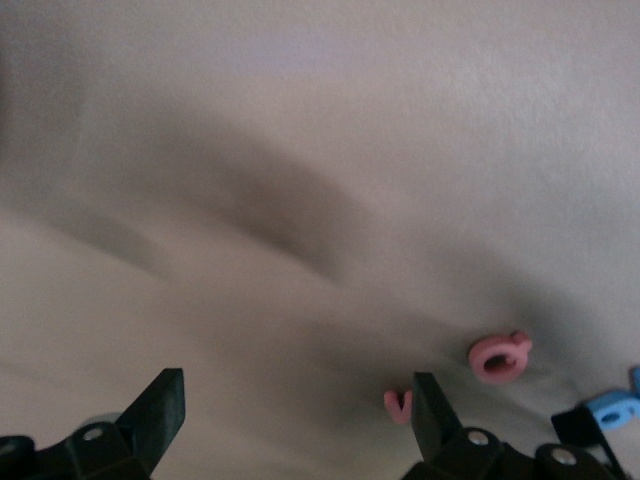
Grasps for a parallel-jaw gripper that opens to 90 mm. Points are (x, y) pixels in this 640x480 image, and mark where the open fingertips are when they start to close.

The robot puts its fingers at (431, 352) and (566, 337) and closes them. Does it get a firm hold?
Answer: Yes

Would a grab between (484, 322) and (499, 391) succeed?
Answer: Yes

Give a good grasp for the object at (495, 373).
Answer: [[472, 320], [522, 389]]

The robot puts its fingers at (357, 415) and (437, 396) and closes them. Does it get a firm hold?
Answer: Yes

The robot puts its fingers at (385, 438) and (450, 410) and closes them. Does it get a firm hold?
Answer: No

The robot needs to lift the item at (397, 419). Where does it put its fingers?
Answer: [[374, 412], [418, 395]]

